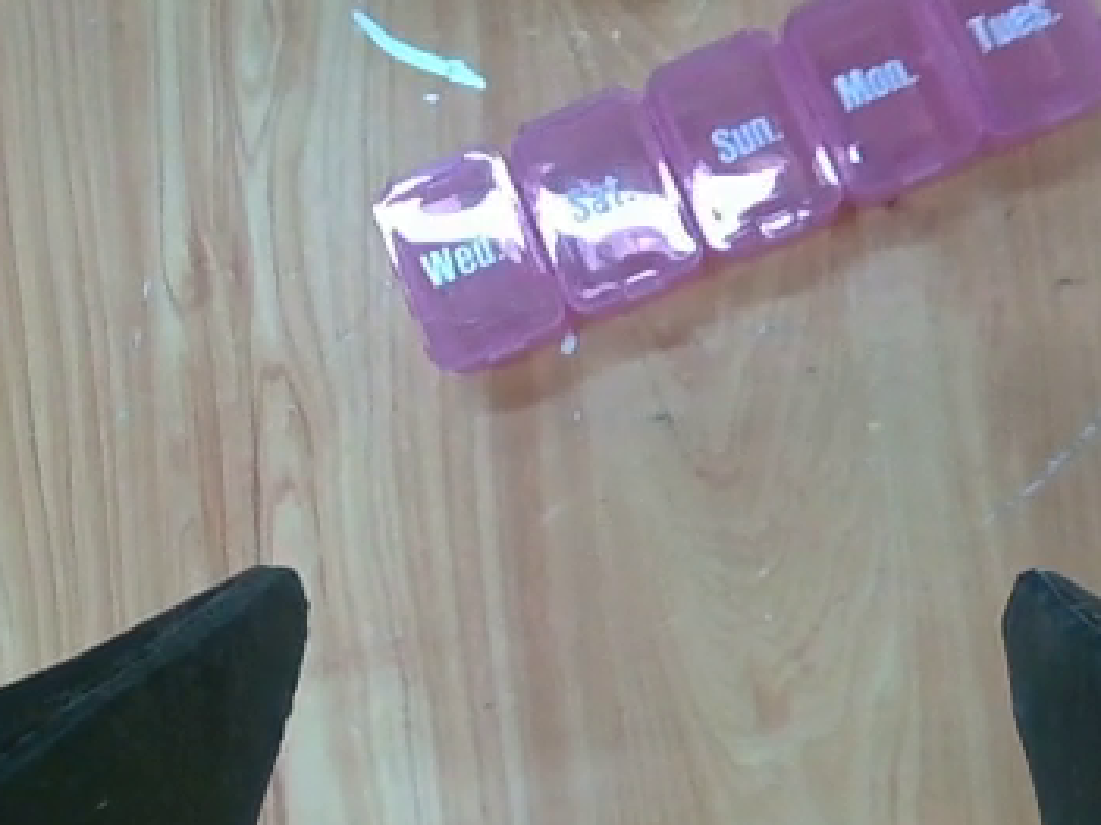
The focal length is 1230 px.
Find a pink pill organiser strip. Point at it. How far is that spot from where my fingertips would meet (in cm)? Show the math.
Where the fingertips would meet: pixel (649, 604), depth ≈ 14.9 cm
Pink pill organiser strip: pixel (895, 76), depth ≈ 23.5 cm
Forward = object depth - fingertip depth = 23.5 - 14.9 = 8.6 cm
Right of the fingertips ≈ 4.4 cm
Down from the fingertips ≈ -9.0 cm
Straight-line distance = sqrt(forward^2 + right^2 + down^2) = sqrt(8.6^2 + 4.4^2 + (-9.0)^2) = 13.2 cm
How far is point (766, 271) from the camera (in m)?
0.252
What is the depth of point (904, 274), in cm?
25.0
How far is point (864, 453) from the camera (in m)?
0.248
